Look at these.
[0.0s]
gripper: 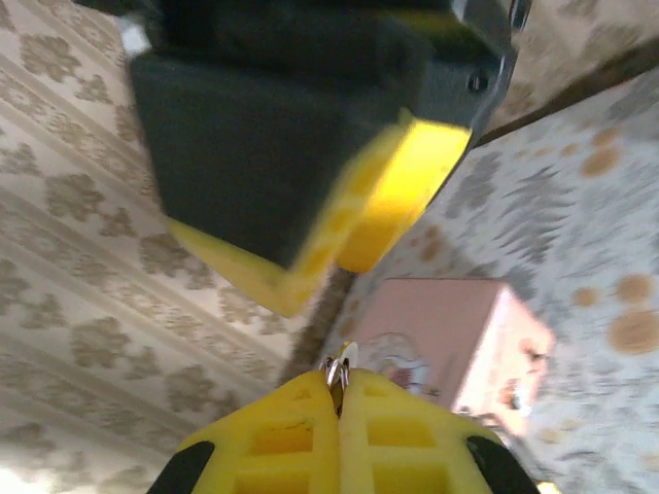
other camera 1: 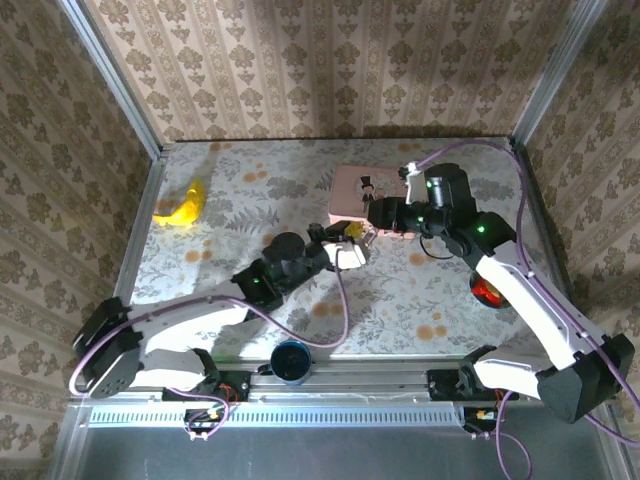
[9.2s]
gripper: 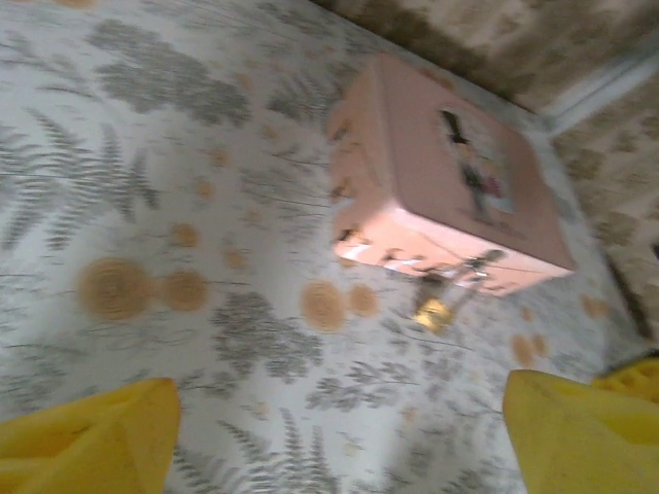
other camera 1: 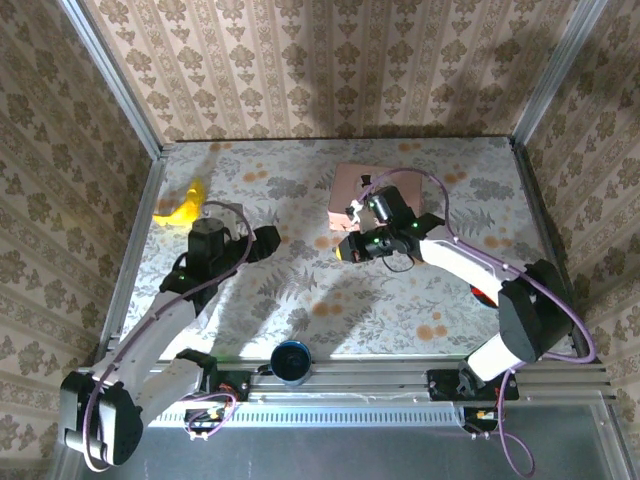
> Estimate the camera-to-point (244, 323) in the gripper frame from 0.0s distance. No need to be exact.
62 centimetres
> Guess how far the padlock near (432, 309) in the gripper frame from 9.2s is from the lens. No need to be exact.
36 centimetres
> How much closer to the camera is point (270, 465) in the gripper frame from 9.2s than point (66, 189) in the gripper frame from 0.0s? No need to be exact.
28 centimetres
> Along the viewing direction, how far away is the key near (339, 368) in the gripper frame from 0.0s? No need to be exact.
9 centimetres
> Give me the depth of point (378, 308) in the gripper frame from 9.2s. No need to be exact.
35 centimetres
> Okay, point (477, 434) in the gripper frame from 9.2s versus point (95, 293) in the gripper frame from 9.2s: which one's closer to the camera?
Point (95, 293) in the gripper frame from 9.2s
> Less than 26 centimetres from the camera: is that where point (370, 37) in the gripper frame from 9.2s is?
No
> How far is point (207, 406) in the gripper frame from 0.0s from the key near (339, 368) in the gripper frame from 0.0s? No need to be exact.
55 centimetres
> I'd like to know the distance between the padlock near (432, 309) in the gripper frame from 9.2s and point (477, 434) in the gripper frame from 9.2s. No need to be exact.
12 centimetres
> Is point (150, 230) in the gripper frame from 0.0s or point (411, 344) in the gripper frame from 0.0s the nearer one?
Point (411, 344) in the gripper frame from 0.0s
